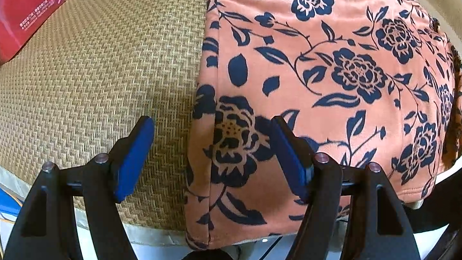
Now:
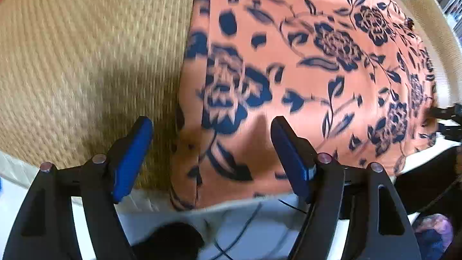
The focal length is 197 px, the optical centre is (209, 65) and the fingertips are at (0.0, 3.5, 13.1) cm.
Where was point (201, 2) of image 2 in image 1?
[209, 50]
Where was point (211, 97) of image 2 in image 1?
[219, 153]
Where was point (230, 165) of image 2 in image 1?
[241, 211]
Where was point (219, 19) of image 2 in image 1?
[228, 67]
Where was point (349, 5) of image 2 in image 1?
[370, 22]
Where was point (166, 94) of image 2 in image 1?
[177, 151]
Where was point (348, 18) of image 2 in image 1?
[370, 38]
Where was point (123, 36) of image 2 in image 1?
[135, 95]
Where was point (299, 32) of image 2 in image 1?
[315, 66]
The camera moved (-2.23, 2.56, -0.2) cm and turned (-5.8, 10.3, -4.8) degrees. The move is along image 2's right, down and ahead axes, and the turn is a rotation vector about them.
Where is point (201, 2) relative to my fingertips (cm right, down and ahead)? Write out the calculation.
In image 1: (209, 50)
Lens distortion: small
Without the rotation = (209, 50) rotated by (5.8, -10.3, 4.8) degrees = (175, 28)
Disparity in x = 175 − 201 = -26 px
Pixels from centre = 175 − 209 = -34 px
Depth = (focal length × move right − pixels from centre × move ahead) ÷ disparity = (197 × (-2.23) − (-34) × (-0.2)) ÷ (-26) = (-439.31 − 6.8) ÷ (-26) = -446.11 ÷ (-26) = 17.2 cm
Right of the camera ≈ -0.7 cm
Down from the camera ≈ -5.7 cm
From the fingertips = (right, down, depth) − fingertips = (-0.7, -5.7, 17.2) − (0.0, 3.5, 13.1) = (-0.7, -9.2, 4.1) cm
Is that point where the fingertips would close? no
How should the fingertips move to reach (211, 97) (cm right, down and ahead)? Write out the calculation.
In image 1: (219, 153)
Lens distortion: small
Without the rotation = (219, 153) rotated by (5.8, -10.3, 4.8) degrees = (177, 130)
Disparity in x = 177 − 211 = -34 px
Pixels from centre = 177 − 209 = -32 px
Depth = (focal length × move right − pixels from centre × move ahead) ÷ disparity = (197 × (-2.23) − (-32) × (-0.2)) ÷ (-34) = (-439.31 − 6.4) ÷ (-34) = -445.71 ÷ (-34) = 13.1 cm
Right of the camera = (x − centre x) × depth ÷ focal length = (211 − 209) × 13.1 ÷ 197 = 0.1 cm
Down from the camera = (y − centre y) × depth ÷ focal length = (97 − 65) × 13.1 ÷ 197 = 2.1 cm
From the fingertips = (right, down, depth) − fingertips = (0.1, 2.1, 13.1) − (0.0, 3.5, 13.1) = (0.1, -1.4, 0.0) cm
Is that point where the fingertips would close? maybe
